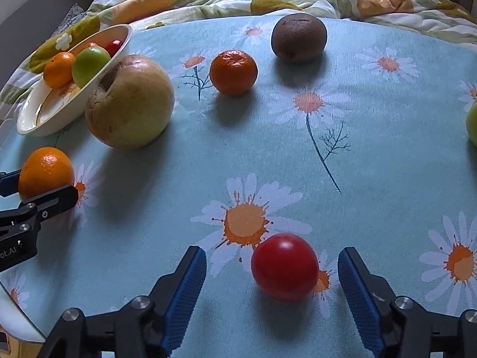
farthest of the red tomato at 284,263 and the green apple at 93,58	The green apple.
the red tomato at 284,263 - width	3.0 centimeters.
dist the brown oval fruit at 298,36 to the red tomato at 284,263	17.7 centimeters.
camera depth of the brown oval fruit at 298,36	18.4 centimeters.
